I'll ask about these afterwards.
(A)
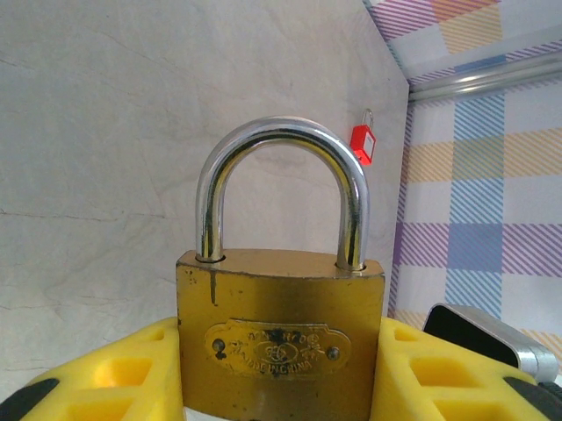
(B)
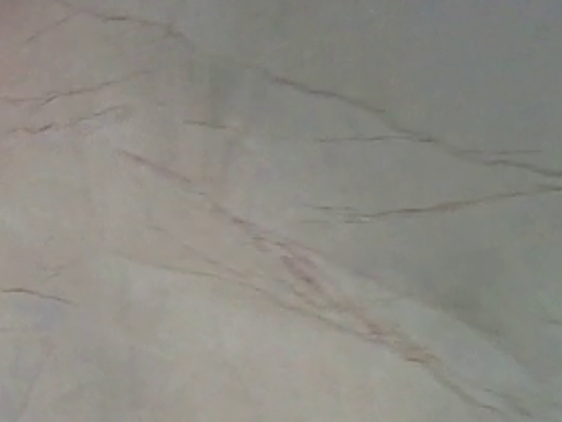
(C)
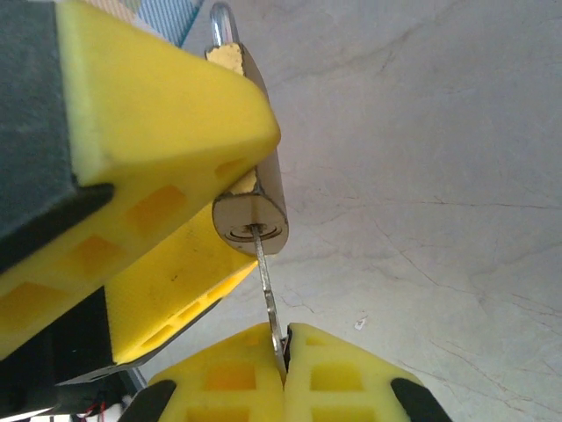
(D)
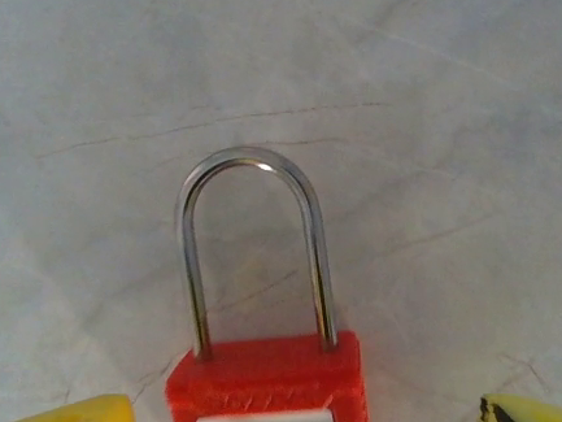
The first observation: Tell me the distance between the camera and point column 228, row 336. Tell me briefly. Maybe 7.4 cm.
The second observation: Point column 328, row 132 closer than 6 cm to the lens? nope
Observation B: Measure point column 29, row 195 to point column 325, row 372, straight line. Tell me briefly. Best guess: 7.2 cm.
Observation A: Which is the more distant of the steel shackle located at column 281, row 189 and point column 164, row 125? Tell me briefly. Farther: the steel shackle located at column 281, row 189
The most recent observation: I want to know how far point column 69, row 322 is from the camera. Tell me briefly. 12.1 cm.
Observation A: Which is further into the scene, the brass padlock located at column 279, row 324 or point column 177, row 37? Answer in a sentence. Point column 177, row 37 is the more distant one.
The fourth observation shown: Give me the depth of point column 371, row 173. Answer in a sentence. I'd estimate 10.7 cm.
